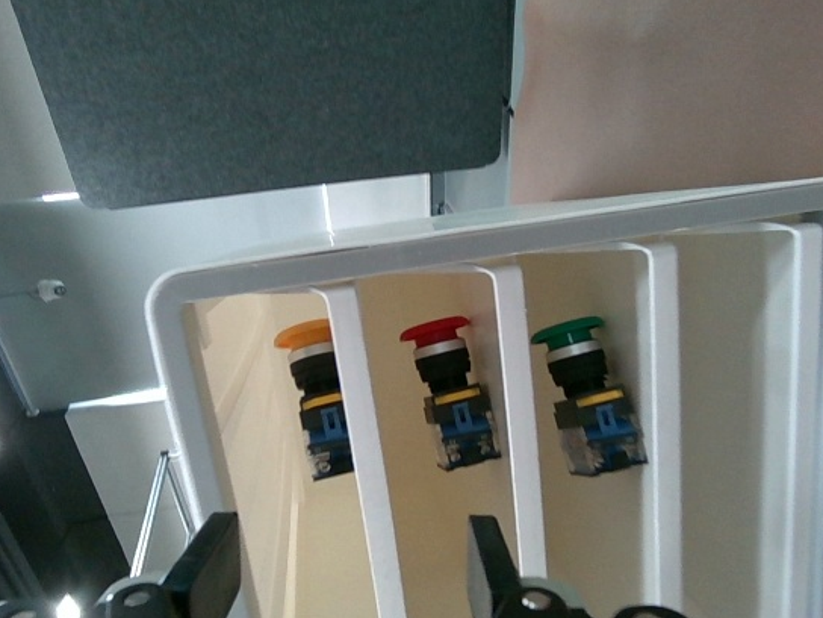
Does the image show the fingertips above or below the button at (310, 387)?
below
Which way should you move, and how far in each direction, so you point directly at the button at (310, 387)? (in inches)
1.1 in to the left, then 1.1 in up
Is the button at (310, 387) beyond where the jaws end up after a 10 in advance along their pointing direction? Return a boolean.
false
